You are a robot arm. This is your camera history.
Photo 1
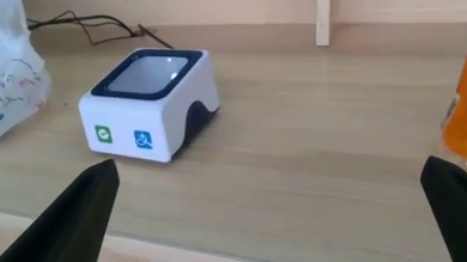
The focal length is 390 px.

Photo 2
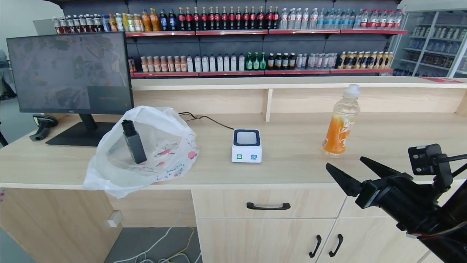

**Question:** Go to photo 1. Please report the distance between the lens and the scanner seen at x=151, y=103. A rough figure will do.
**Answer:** about 34 centimeters

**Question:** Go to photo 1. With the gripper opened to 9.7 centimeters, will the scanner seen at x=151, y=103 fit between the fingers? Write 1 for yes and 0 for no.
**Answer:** 0

